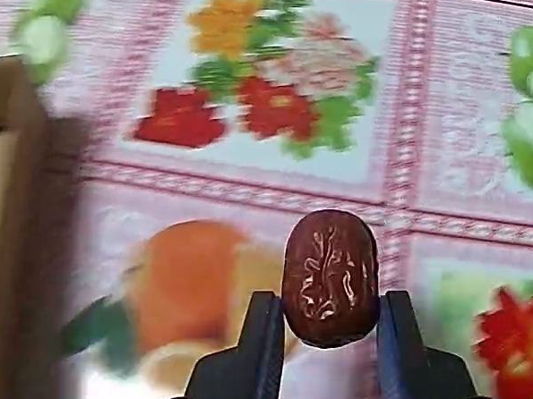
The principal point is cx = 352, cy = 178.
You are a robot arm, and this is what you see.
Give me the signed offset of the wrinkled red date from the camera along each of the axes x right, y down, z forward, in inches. 0.0, 1.1, 4.7
